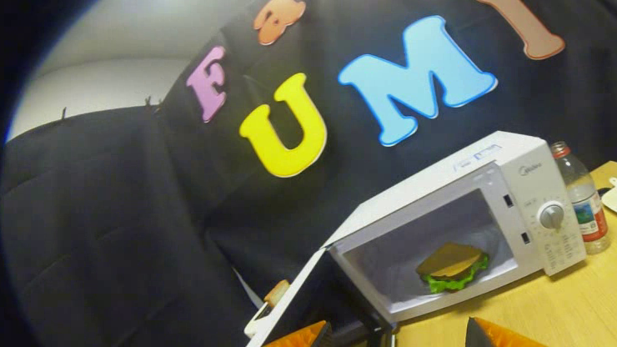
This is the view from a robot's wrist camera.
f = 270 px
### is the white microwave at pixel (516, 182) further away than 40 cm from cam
No.

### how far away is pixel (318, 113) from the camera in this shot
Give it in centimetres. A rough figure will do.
79 cm.

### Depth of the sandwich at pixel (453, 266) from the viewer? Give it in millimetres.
371 mm.

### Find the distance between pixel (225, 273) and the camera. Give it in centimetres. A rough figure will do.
102 cm.

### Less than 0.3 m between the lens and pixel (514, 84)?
No.

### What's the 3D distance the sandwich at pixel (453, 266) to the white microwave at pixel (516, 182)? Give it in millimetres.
201 mm.

